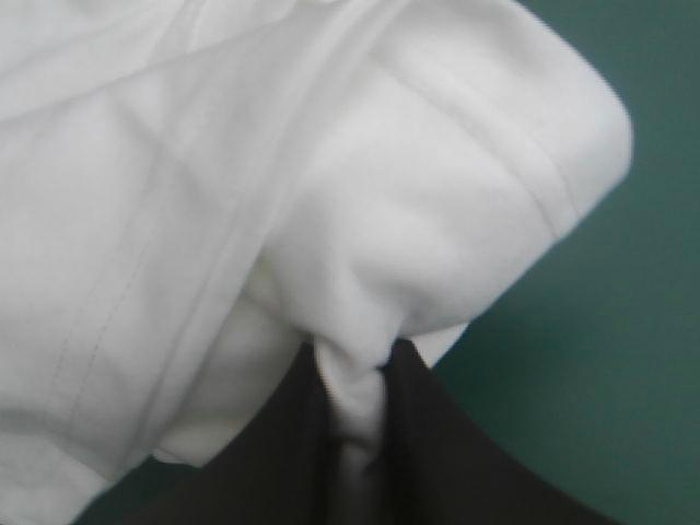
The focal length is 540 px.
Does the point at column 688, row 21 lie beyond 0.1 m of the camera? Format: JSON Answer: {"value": true}
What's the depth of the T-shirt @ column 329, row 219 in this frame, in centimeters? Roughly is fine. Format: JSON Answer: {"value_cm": 11}
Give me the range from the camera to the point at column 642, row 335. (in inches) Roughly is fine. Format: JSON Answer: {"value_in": 6}
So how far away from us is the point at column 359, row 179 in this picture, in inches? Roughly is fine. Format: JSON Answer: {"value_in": 5}
